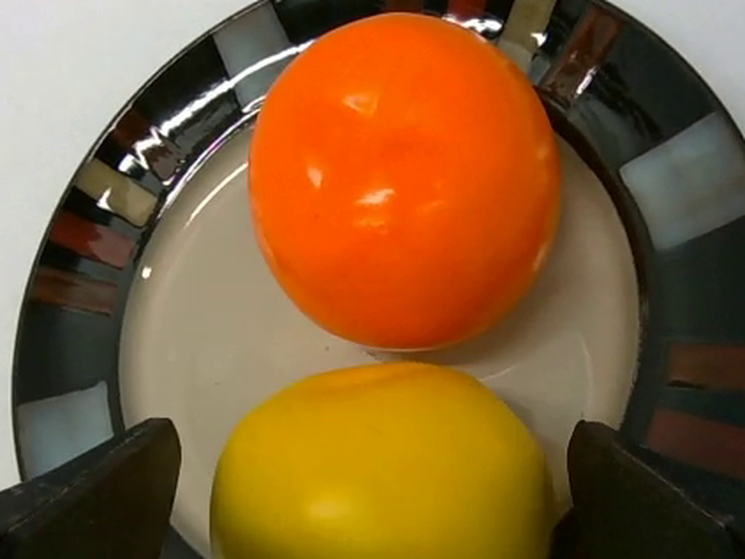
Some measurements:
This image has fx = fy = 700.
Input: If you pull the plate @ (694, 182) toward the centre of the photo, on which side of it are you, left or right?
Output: left
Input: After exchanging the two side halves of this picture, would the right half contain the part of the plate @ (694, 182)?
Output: no
